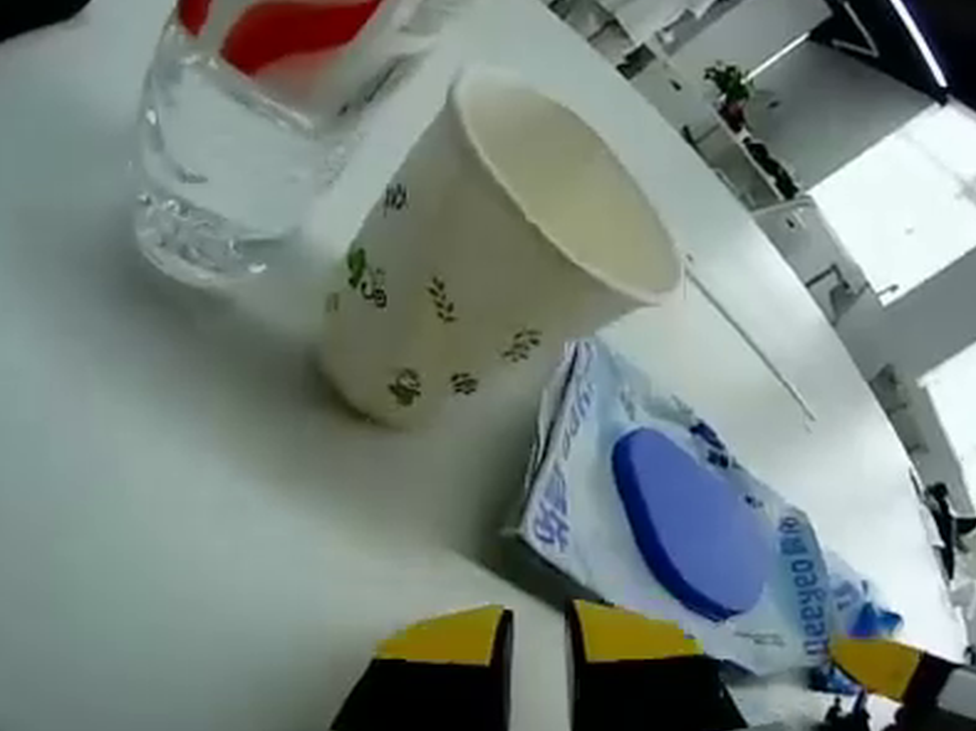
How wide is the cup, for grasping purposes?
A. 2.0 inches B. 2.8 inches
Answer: A
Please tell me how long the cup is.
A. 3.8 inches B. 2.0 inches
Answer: A
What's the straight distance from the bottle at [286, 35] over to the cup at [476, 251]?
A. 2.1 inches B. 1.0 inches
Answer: A
